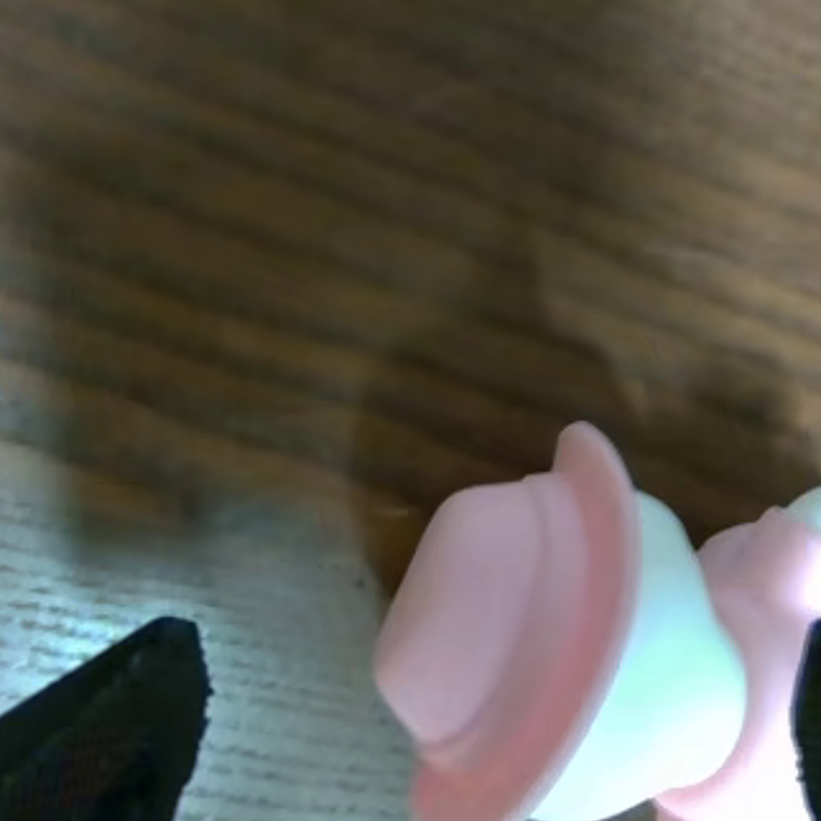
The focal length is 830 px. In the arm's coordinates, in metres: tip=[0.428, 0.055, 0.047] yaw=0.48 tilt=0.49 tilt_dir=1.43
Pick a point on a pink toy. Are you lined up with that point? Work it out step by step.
Pink toy: at (590, 651)
Spot straight below the gripper: (426, 594)
Offset right in the picture ~ 0.017 m
Offset up in the picture ~ -0.003 m
Picture right, in the arm's axes = (cos(yaw), sin(yaw)) = (cos(0.48), sin(0.48)) = (0.887, 0.462)
Picture up, in the arm's axes = (-sin(yaw), cos(yaw)) = (-0.462, 0.887)
Move = offset right * picture right + offset up * picture up = 0.017 * (0.887, 0.462) + (-0.003) * (-0.462, 0.887) = (0.016, 0.005) m
Goal = tip + move = (0.428, 0.055) + (0.016, 0.005) = (0.444, 0.060) m
Length of the move = sqrt(0.016**2 + 0.005**2) = 0.017 m
Lined up (within 0.02 m)? 0.017 < 0.02, so yes
